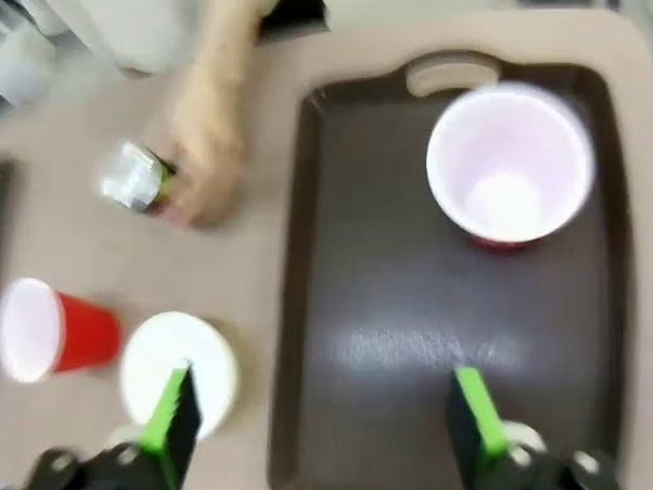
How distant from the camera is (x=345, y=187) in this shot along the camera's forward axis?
39.8 cm

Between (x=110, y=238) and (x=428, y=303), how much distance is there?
35.5cm

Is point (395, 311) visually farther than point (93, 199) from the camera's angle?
No

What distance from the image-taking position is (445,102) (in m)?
0.382

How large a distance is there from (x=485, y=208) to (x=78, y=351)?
1.260ft

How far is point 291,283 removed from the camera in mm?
377

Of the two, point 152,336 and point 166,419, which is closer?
point 166,419

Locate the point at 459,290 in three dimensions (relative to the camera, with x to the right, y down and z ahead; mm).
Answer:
(105, 36, 349)

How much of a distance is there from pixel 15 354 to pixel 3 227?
12.05 inches

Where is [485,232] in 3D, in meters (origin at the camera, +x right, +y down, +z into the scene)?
(0.091, -0.007, 0.250)

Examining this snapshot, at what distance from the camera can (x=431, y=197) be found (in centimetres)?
37.1

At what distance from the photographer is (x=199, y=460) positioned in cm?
39.1

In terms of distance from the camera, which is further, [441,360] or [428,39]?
[428,39]

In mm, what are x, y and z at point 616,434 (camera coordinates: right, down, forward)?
(221, 143, 276)

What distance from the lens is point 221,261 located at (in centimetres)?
42.7

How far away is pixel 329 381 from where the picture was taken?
0.368 m

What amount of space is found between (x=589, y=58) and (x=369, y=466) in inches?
16.15

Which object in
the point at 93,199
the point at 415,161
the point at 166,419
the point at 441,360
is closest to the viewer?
the point at 166,419

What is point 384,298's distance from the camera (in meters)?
0.367

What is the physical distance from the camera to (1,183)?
1.853 ft

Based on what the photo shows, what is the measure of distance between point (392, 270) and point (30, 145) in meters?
0.577

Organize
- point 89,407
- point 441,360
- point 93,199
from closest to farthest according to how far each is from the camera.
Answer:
1. point 441,360
2. point 89,407
3. point 93,199

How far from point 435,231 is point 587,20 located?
0.859 ft
